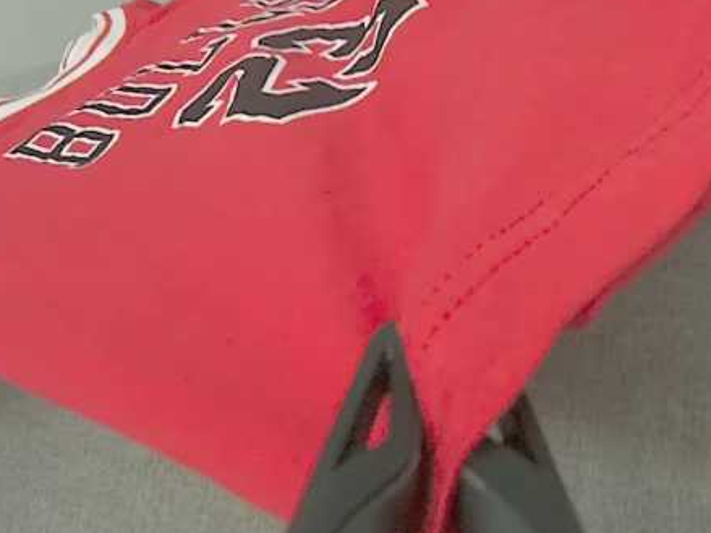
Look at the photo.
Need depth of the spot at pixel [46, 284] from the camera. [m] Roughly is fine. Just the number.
0.22
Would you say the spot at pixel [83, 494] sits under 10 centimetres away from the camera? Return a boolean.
False
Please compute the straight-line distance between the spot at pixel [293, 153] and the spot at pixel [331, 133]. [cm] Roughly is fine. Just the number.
1
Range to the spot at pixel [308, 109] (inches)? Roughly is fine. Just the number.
9
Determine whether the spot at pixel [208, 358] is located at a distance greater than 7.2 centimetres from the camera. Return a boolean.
True
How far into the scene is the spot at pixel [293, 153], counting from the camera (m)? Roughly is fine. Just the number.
0.22
